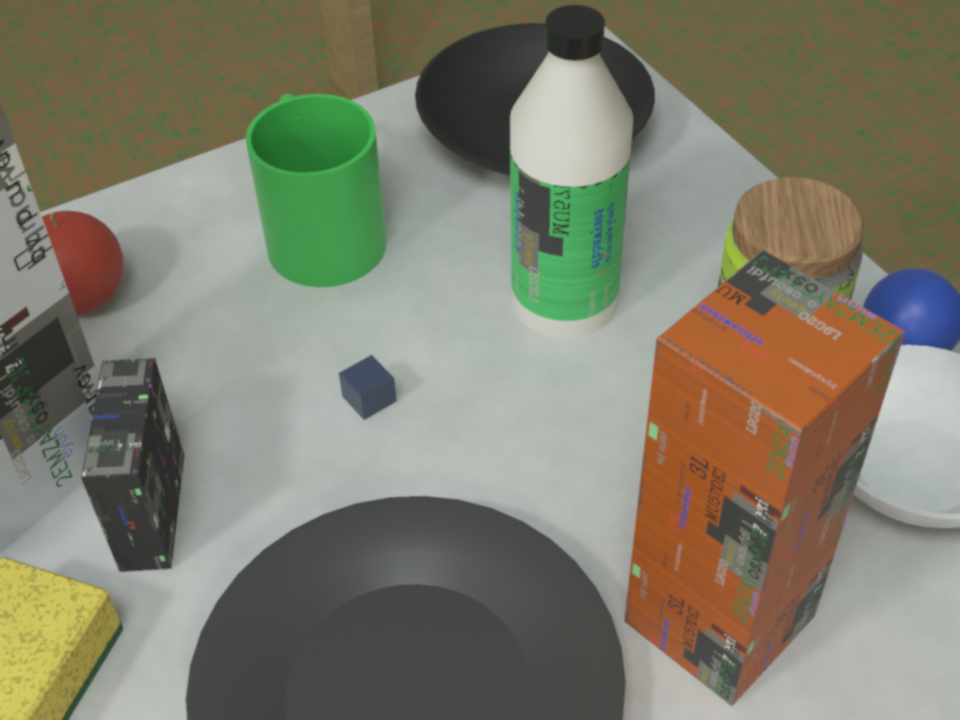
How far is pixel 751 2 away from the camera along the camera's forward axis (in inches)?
101.76

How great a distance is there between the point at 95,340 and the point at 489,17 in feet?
6.247

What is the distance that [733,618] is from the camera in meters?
0.582

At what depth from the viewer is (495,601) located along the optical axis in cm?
66.5

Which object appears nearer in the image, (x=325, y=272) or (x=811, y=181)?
(x=811, y=181)

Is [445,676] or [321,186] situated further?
[321,186]

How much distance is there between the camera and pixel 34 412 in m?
0.669

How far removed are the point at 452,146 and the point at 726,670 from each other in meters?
0.397

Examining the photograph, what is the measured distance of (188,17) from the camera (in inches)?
102.05

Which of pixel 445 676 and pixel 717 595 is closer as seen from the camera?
pixel 717 595

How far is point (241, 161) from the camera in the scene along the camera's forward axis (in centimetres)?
90.9

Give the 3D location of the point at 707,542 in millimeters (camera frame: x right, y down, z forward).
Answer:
(97, 78, 562)

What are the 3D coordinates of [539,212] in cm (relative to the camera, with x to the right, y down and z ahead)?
(3.3, -8.1, 72.4)

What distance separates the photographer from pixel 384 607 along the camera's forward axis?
2.185 feet

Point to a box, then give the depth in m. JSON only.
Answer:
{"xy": [751, 467], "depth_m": 0.509}

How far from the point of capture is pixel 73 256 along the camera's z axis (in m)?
0.772

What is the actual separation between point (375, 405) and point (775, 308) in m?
0.296

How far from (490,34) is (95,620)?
1.680 ft
